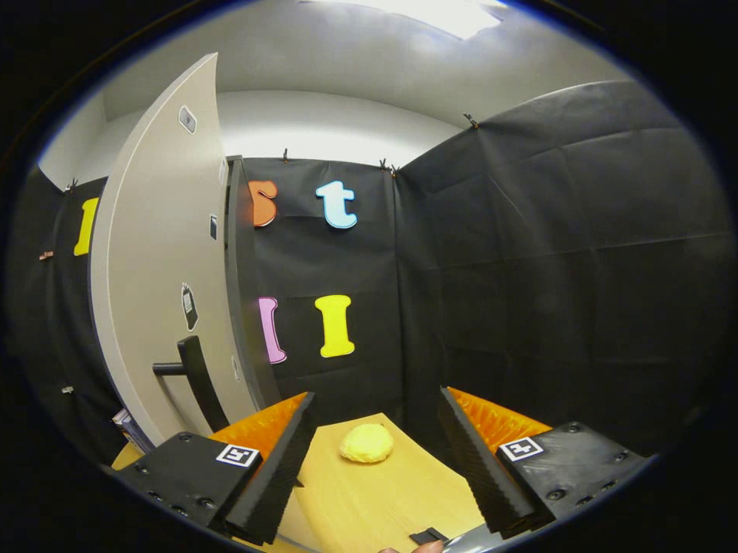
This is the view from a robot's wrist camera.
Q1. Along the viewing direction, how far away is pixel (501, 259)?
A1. That's 59.7 cm.

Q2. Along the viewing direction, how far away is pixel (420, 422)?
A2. That's 85.0 cm.

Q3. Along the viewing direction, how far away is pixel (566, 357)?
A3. That's 41.1 cm.

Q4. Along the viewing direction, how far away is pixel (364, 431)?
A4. That's 52.6 cm.

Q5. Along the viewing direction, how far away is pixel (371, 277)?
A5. That's 95.4 cm.

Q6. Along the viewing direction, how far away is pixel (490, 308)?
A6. That's 63.1 cm.

